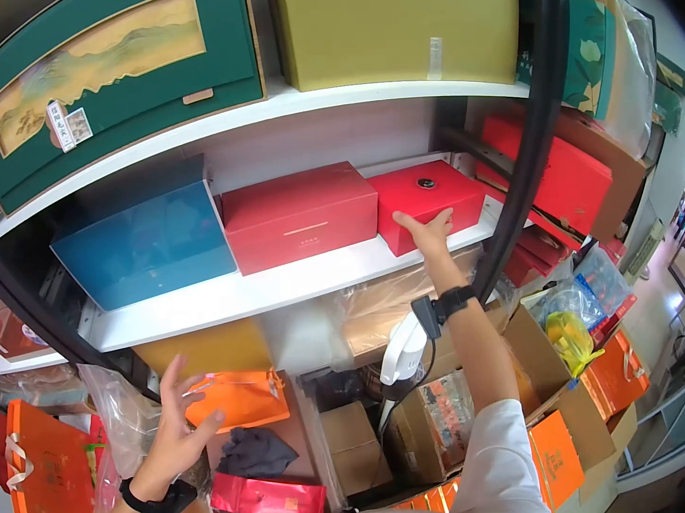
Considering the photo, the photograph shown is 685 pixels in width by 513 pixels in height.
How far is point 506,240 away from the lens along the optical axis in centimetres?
61.9

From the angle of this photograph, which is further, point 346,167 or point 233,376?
point 346,167

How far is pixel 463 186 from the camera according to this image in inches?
23.16

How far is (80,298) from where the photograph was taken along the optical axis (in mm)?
491

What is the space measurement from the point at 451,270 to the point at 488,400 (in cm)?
20.2

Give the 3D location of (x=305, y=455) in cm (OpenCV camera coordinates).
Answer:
(-6.0, 38.4, 45.8)

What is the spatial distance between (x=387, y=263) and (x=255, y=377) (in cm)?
32.9

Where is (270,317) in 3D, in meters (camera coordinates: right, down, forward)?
(-0.197, 0.169, 0.770)

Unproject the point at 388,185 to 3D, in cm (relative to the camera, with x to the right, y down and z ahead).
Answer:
(9.6, -14.5, 57.5)

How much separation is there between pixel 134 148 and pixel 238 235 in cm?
26.8

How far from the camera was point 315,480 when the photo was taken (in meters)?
0.425

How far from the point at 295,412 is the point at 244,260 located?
0.336 m

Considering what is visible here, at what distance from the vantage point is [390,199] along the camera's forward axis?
54.8 centimetres

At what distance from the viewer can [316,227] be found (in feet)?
1.770

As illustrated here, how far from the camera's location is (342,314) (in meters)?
0.607

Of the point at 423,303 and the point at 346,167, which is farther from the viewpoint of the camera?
the point at 346,167

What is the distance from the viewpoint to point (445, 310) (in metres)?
0.412

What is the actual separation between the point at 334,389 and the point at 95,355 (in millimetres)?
1020

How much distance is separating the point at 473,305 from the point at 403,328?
0.693 ft

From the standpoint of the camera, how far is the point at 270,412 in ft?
1.589
